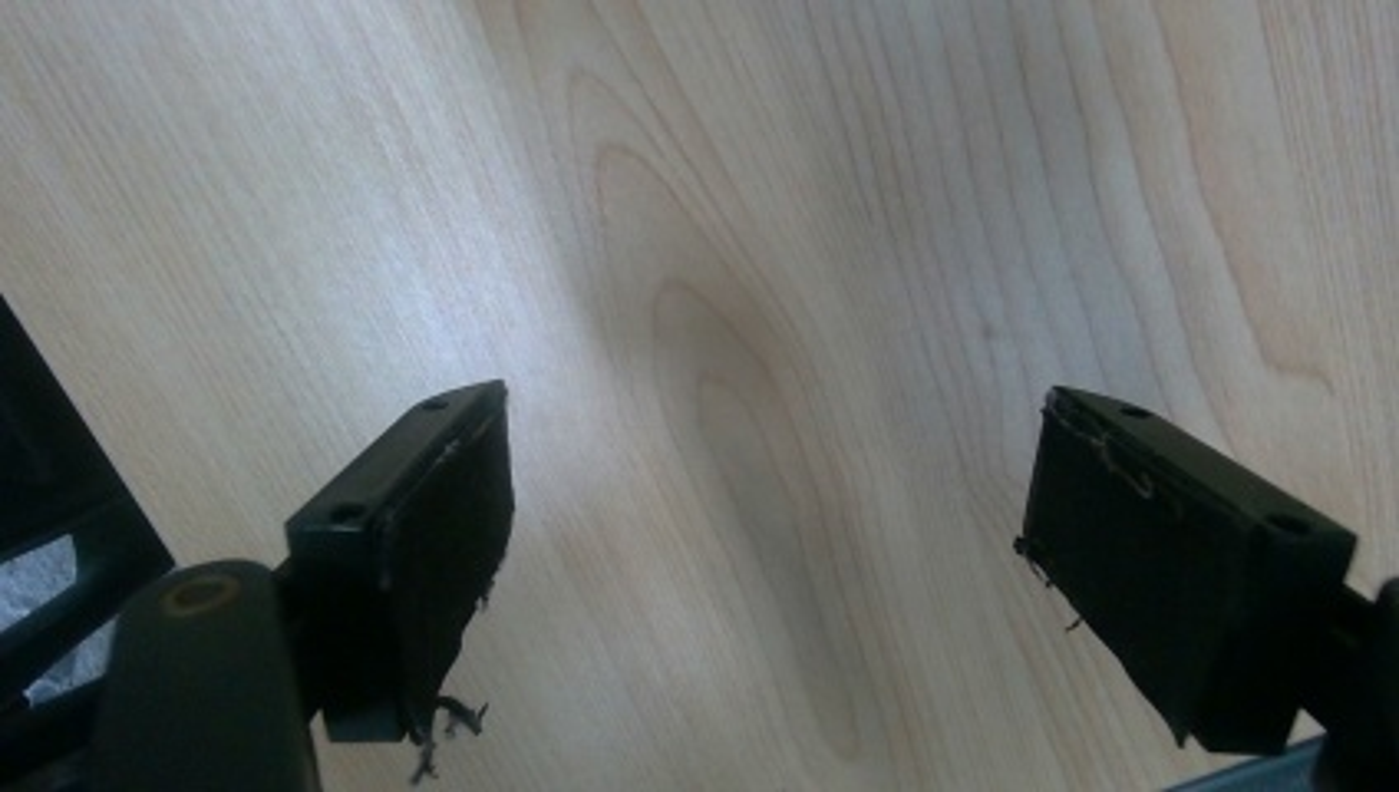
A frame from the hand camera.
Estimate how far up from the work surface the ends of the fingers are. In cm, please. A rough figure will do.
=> 4 cm.
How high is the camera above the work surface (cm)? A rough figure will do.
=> 15 cm.
